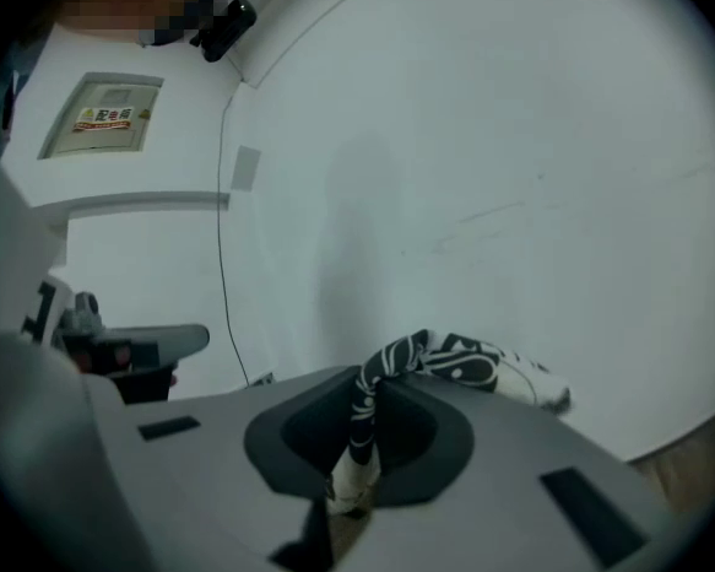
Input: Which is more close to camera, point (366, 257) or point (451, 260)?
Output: Point (451, 260).
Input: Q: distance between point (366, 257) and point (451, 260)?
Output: About 21.5 cm.
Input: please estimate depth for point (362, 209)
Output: About 45.9 cm.
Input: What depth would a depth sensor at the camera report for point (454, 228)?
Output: About 35.0 cm.
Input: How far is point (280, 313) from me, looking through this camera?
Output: About 77.3 cm.
